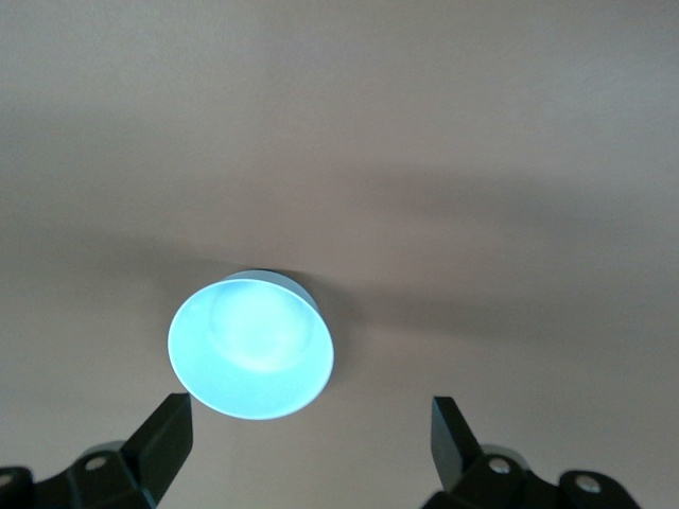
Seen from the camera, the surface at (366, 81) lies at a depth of 27.4 cm.
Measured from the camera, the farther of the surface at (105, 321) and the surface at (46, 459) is the surface at (46, 459).
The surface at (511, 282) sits 32.2 cm from the camera.
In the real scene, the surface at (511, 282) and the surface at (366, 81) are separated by 18.8 cm, point to point.
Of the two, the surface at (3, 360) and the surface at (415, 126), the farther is the surface at (3, 360).
